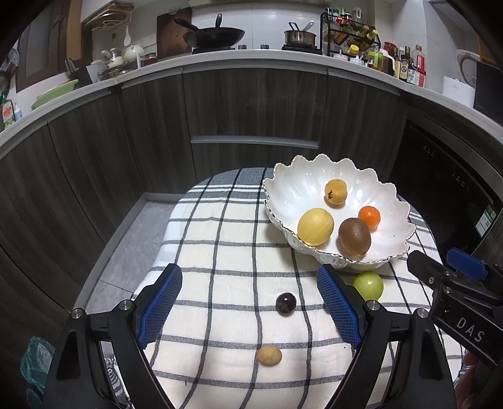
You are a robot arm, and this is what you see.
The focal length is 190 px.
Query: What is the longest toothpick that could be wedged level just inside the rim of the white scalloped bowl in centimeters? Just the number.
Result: 27.1
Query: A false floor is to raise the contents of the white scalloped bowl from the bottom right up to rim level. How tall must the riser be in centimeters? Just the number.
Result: 6.0
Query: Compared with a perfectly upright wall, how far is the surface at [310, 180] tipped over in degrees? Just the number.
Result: 45
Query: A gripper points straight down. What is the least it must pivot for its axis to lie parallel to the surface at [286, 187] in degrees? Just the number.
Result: 39
